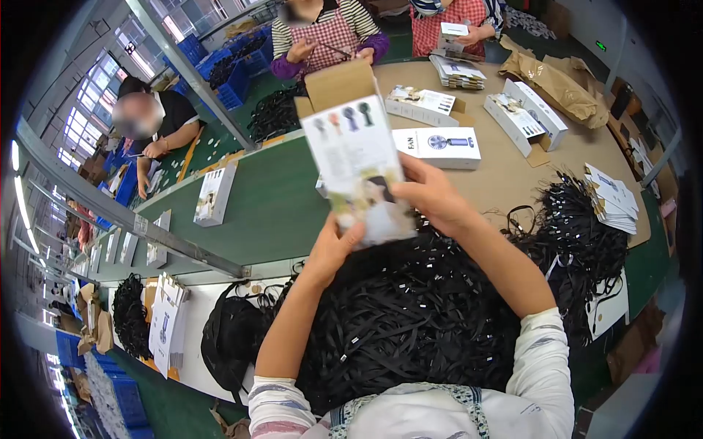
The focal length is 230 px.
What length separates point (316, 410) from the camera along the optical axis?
0.370 metres

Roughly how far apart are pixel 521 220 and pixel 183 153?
1.542 metres

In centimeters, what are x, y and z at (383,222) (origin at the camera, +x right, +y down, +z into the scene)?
(4.2, -0.5, 29.1)

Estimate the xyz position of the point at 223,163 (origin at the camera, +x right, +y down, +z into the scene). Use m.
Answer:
(-0.489, -0.247, 0.746)

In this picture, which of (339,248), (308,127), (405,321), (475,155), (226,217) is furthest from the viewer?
(226,217)

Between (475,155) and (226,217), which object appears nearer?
(475,155)

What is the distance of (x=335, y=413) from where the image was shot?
0.253 meters

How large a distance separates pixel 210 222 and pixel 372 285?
0.529 m

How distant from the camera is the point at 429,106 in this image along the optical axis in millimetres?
530

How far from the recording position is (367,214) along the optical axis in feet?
0.951

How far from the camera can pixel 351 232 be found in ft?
0.963

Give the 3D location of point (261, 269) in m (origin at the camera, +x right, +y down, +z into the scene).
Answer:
(-0.227, 0.107, 0.534)

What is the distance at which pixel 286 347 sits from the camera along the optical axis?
0.967 ft

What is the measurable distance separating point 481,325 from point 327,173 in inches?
13.07

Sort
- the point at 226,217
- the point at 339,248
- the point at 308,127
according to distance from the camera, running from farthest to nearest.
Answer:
the point at 226,217
the point at 339,248
the point at 308,127

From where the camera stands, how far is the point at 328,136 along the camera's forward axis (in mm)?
253

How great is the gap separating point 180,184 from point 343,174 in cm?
96.6

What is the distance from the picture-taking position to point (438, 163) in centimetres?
47.9

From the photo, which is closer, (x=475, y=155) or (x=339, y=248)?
(x=339, y=248)

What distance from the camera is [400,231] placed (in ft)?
0.958

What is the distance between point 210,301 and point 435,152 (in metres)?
0.727

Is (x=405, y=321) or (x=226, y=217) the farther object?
(x=226, y=217)

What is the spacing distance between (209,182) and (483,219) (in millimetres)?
783
